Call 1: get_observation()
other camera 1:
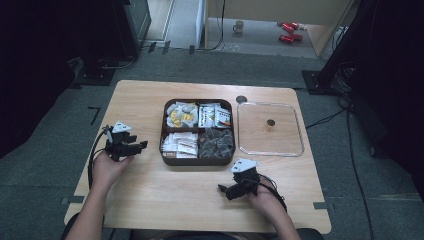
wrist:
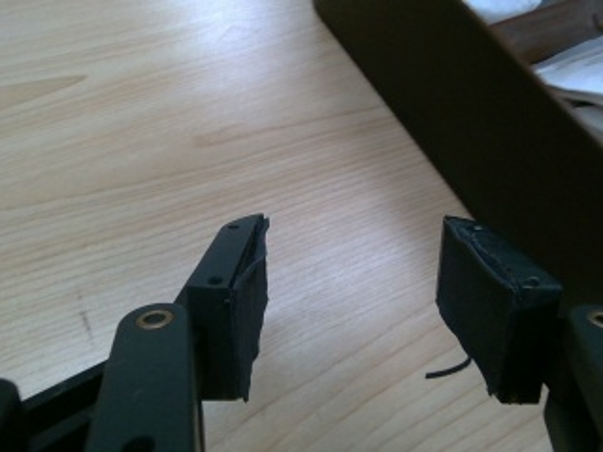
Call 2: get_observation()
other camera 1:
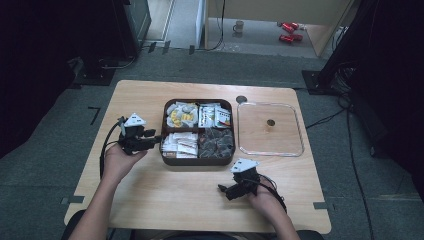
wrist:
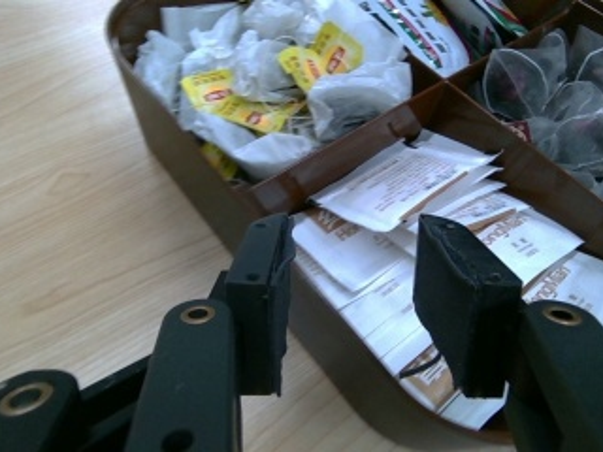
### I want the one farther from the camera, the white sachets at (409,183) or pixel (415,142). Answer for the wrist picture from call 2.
Pixel (415,142).

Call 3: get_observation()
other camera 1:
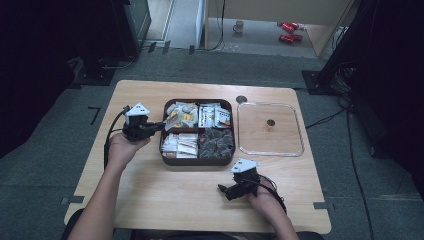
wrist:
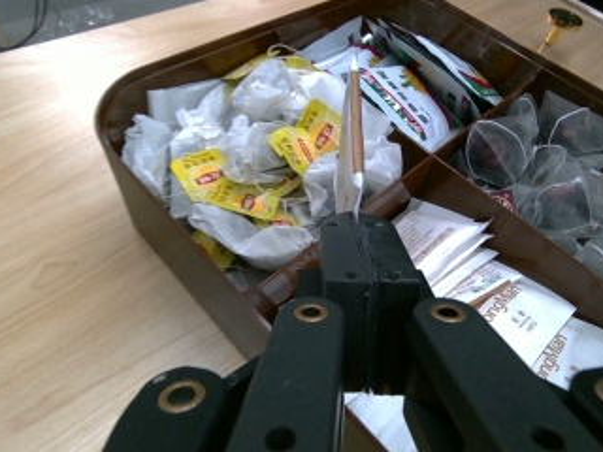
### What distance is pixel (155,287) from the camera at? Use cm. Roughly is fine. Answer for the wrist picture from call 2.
19 cm.

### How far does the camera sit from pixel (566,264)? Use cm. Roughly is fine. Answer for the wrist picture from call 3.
18 cm.

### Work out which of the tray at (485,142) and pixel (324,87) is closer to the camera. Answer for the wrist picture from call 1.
The tray at (485,142).

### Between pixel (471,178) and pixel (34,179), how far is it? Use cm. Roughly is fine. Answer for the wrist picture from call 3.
25 cm.

